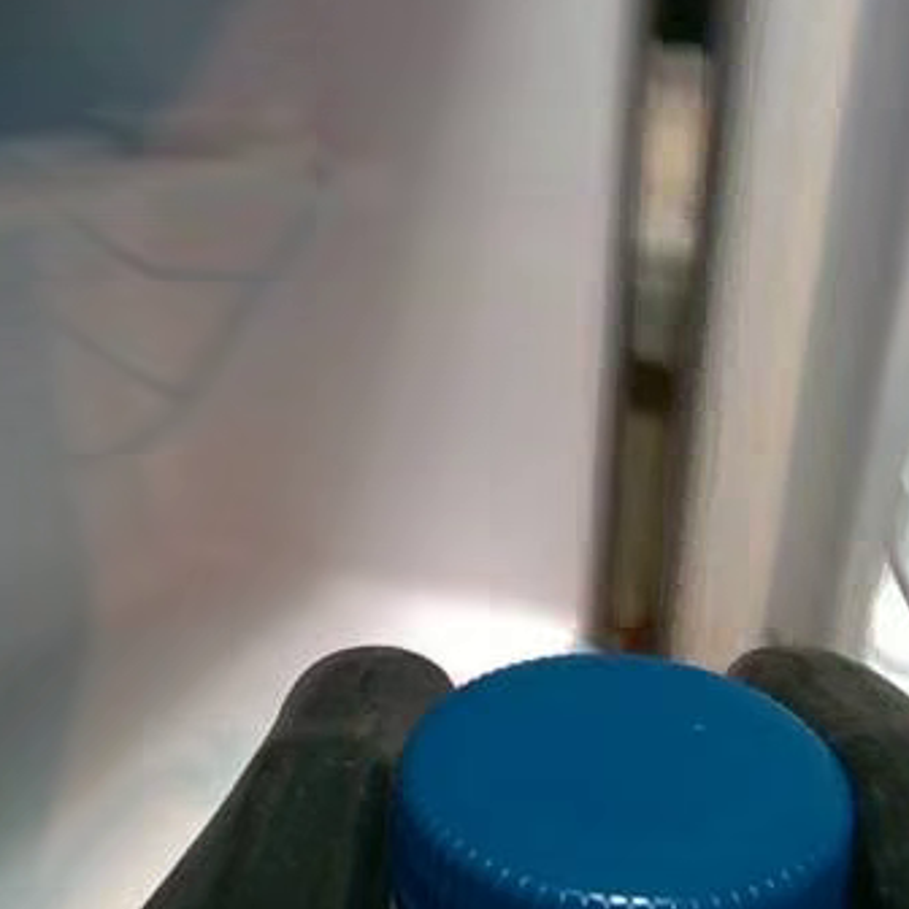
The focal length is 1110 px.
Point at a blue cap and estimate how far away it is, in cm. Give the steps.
Position in the image: (626, 826)
Edge pixels: (394, 835), (845, 891)
Apparent size = sqrt((845 - 394)^2 + (891 - 835)^2) = 454 px
True size ≈ 2.7 cm
Depth = focal length * true size / apparent size = 1110 * 2.7 / 454 = 6.6 cm
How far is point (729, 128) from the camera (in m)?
0.280
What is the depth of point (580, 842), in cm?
6.3
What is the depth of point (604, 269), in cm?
30.7
